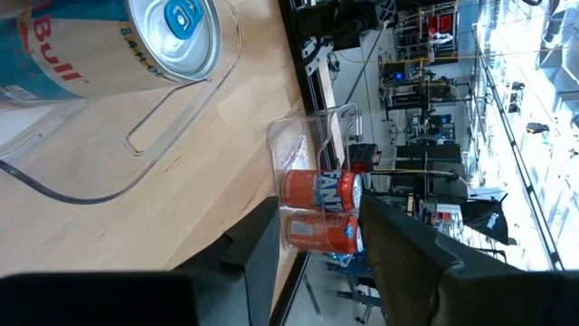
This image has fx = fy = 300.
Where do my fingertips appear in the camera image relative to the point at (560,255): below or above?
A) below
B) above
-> B) above
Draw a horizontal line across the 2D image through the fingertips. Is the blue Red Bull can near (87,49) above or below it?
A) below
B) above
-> B) above
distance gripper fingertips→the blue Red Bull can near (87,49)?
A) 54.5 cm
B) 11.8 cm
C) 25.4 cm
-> B) 11.8 cm
